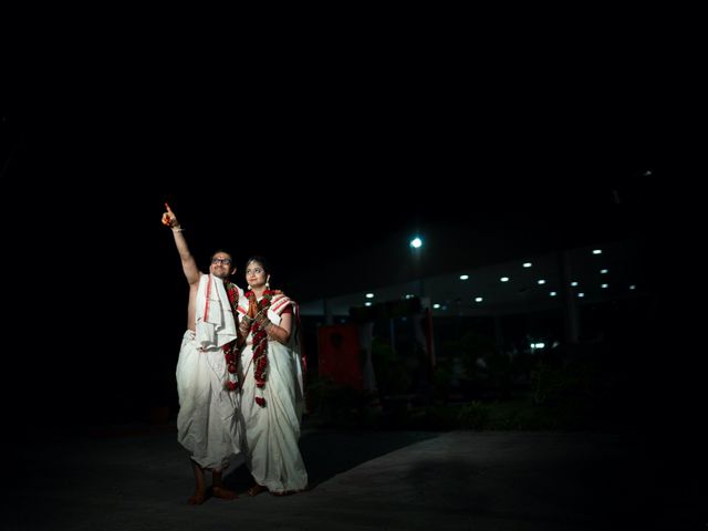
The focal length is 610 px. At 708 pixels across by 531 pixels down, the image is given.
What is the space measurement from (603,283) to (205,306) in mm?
21031

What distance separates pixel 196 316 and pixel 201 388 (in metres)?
0.57

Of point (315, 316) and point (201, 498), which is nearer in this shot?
point (201, 498)

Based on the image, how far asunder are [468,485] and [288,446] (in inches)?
58.1

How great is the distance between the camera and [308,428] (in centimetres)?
1046

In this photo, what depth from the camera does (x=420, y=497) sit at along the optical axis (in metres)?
4.45

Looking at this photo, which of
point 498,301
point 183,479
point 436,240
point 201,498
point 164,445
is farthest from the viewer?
point 498,301

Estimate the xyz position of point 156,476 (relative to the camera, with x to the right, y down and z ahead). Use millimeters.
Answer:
(-2071, 2211, 6348)

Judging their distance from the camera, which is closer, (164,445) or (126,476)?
(126,476)

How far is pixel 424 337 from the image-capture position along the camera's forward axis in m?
12.9

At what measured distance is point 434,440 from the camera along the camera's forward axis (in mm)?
7828

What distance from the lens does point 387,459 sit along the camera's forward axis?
647 centimetres

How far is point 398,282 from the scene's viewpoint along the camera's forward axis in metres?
18.9

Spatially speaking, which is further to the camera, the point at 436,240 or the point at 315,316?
the point at 315,316

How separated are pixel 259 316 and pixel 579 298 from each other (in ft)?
81.9

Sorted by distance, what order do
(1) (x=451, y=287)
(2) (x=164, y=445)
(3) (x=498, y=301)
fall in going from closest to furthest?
(2) (x=164, y=445) → (1) (x=451, y=287) → (3) (x=498, y=301)

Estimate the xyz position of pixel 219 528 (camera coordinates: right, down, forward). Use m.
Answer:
(-0.85, 1.67, 3.84)

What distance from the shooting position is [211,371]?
4820mm

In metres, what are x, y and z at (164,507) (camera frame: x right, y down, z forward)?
(-1.48, 1.88, 4.71)

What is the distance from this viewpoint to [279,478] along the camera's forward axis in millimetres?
4836

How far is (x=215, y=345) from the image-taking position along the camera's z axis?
4.81 meters

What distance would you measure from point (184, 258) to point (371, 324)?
8.41 metres

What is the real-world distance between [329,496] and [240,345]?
55.7 inches
